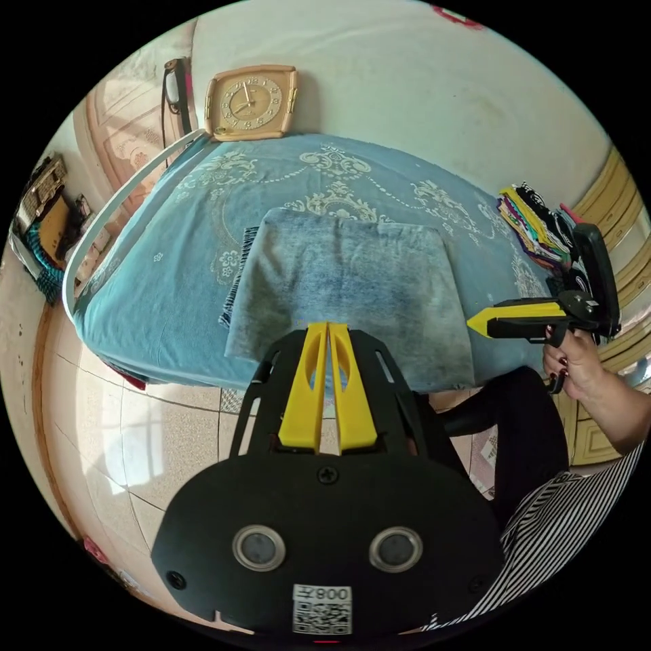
Please give distance of the spot at pixel (x=381, y=238) from the spot at pixel (x=369, y=270). (in centimeters) 12.0 centimeters
Please give distance of the spot at pixel (x=319, y=289) from the spot at pixel (x=384, y=275). (in centimeters) 17.2 centimeters
Please give distance of the spot at pixel (x=203, y=411) from the spot at pixel (x=195, y=373). (in centimeters) 88.7 centimeters
Camera-to-spot at pixel (x=203, y=411) range? (in centimeters) 95.9 centimeters
depth of the spot at pixel (x=223, y=237)
(in centimeters) 43.9 centimeters
In this picture, how far from the camera is the spot at pixel (x=319, y=289)? (in centimeters) 37.3 centimeters
depth from camera for the spot at pixel (x=195, y=373)
(in centimeters) 33.8 centimeters
What's the distance from my viewpoint to the spot at pixel (x=369, y=270)? (in centimeters) 42.4 centimeters
